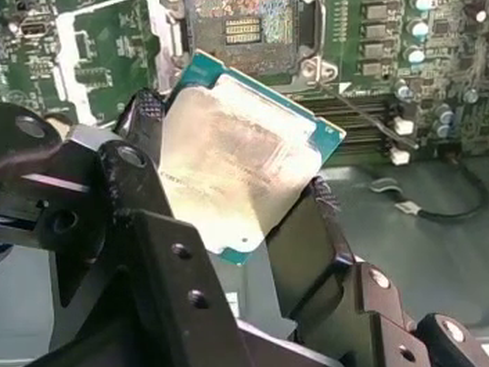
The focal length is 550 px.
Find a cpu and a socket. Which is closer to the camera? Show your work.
Cpu: at (236, 165), depth: about 14.1 cm
Socket: at (243, 31), depth: about 29.0 cm
Comparison: 14.1 < 29.0
Answer: cpu
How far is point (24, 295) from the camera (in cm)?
27.0
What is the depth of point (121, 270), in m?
0.088
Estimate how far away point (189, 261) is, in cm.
8.5
